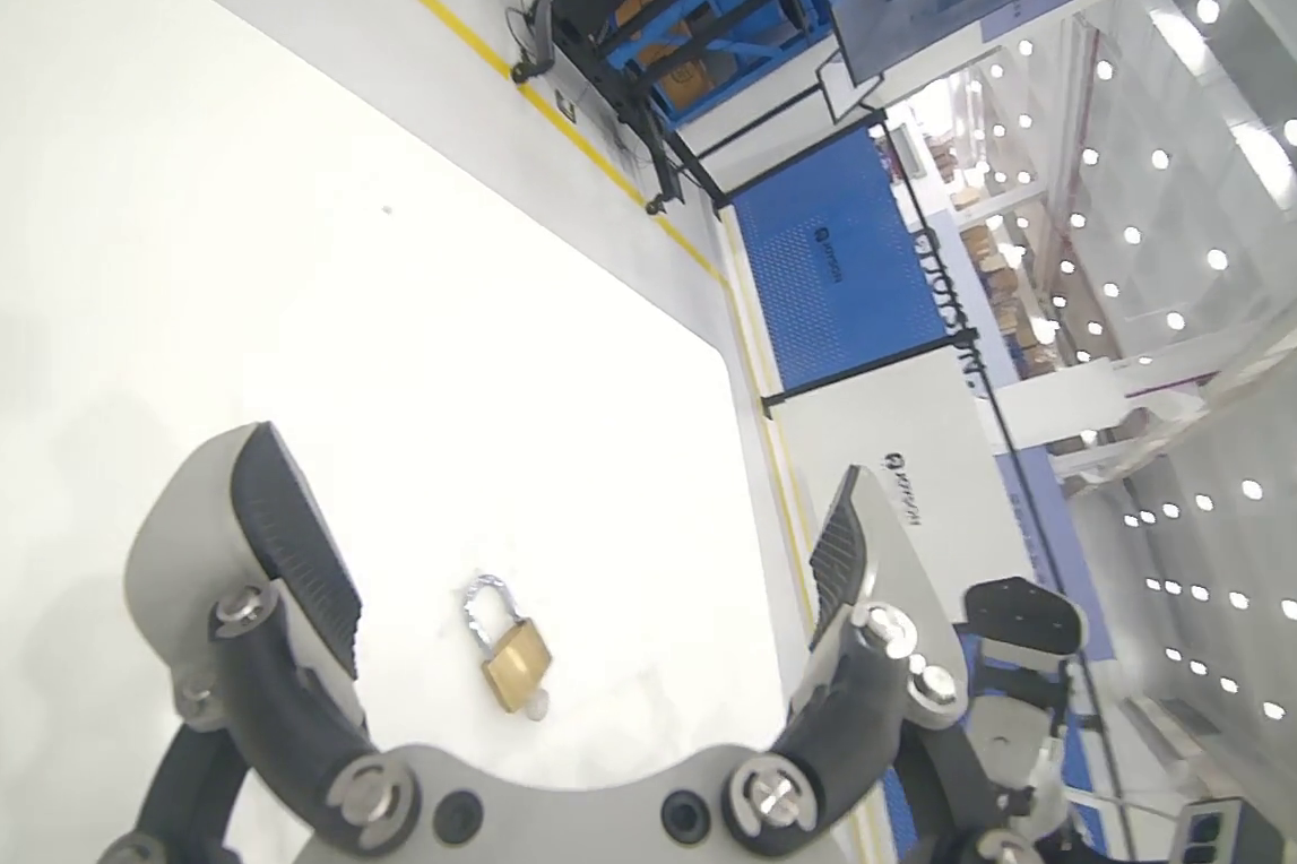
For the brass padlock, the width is 1.4 in.
